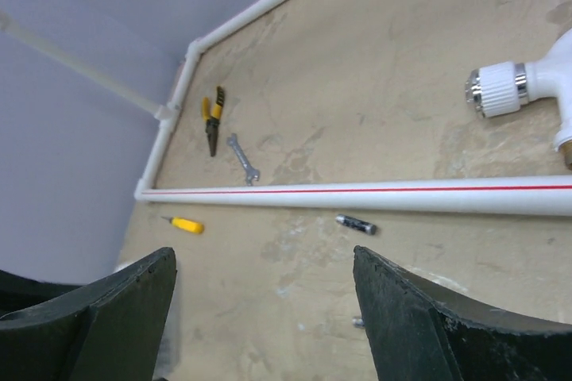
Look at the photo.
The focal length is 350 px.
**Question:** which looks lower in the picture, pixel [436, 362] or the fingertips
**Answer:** In the picture, pixel [436, 362] appears lower than the fingertips.

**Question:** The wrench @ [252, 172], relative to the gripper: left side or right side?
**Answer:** Left, that's it.

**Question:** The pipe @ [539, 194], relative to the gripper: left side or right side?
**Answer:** Right, that's it.

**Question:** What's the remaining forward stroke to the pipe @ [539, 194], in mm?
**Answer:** About 60 millimetres along the axis.

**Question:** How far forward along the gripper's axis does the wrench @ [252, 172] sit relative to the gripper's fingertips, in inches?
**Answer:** 11.0 inches from the fingertips.

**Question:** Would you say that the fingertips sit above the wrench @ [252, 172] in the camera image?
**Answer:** No.

